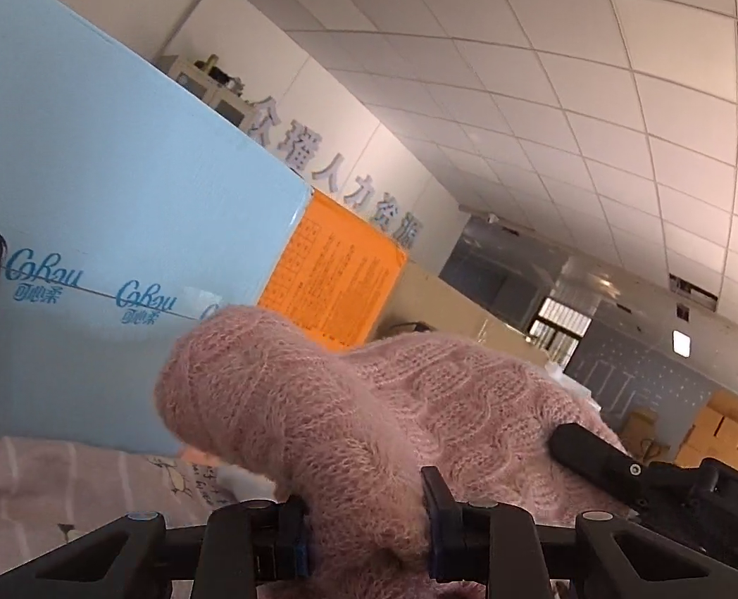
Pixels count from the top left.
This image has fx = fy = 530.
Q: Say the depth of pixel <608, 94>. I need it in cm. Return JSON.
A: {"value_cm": 271.9}
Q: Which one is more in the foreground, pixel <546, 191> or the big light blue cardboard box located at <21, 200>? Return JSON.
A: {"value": "big light blue cardboard box located at <21, 200>"}
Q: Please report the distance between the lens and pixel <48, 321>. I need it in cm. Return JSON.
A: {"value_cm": 28.6}
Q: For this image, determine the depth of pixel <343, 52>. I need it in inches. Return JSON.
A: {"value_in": 163.2}
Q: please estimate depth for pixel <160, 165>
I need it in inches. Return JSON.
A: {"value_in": 12.5}
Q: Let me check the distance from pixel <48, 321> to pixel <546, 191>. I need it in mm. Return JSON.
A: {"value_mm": 4892}
